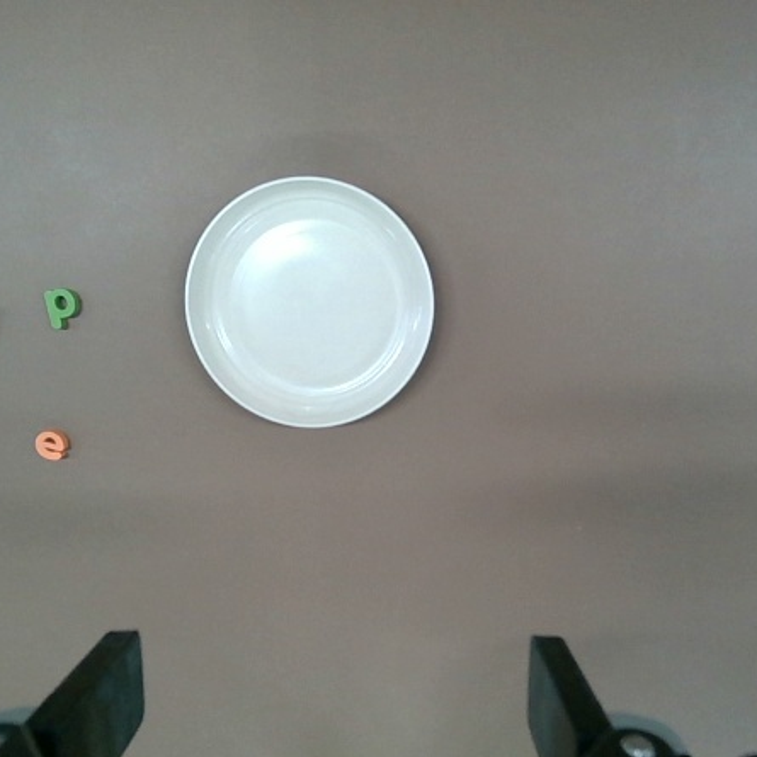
Operator: The beige plate seen at 310,301 width? In centimetres, please.
Robot: My estimate is 20.1 cm.
Operator: please estimate depth for the beige plate seen at 310,301
In centimetres, please.
Robot: Depth: 54.4 cm.
